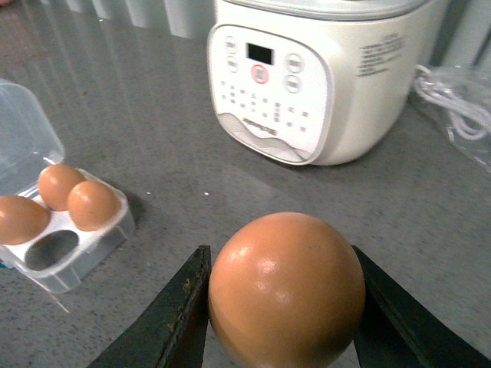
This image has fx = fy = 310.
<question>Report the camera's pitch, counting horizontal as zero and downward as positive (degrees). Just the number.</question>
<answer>43</answer>
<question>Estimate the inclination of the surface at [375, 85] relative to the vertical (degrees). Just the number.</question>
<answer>2</answer>
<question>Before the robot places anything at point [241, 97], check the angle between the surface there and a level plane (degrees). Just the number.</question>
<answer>89</answer>
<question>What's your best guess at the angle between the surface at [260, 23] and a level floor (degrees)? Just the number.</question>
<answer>66</answer>
